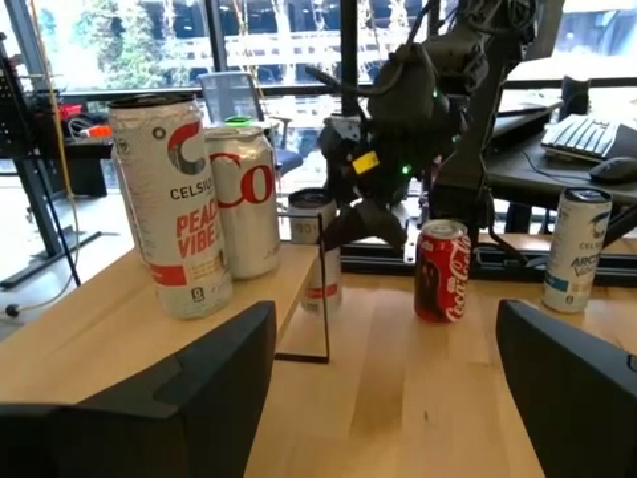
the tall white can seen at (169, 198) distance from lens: 29 cm
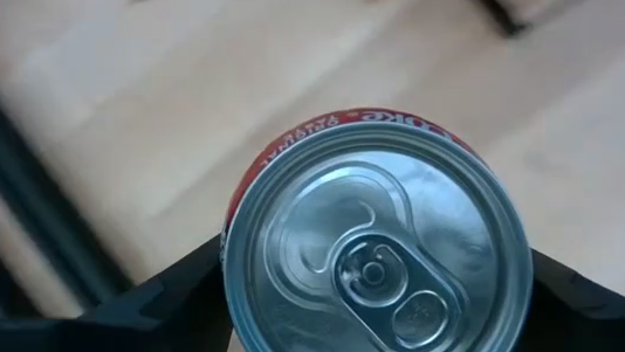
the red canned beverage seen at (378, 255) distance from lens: 8 cm
